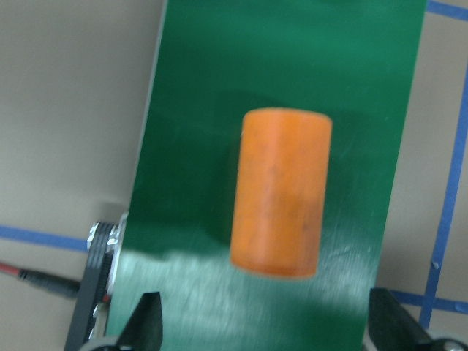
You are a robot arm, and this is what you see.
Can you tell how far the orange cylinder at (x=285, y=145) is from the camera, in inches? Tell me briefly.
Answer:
About 6.5 in.
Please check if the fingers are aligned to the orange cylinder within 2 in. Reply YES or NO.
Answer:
NO
